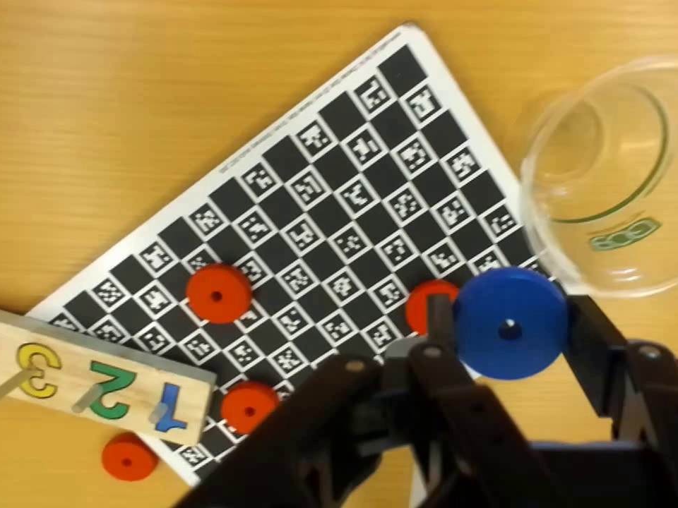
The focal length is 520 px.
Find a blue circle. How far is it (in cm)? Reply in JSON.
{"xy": [506, 288], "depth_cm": 16.1}
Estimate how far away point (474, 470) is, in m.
0.081
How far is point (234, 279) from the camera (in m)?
0.303
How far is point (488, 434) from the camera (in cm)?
9.0
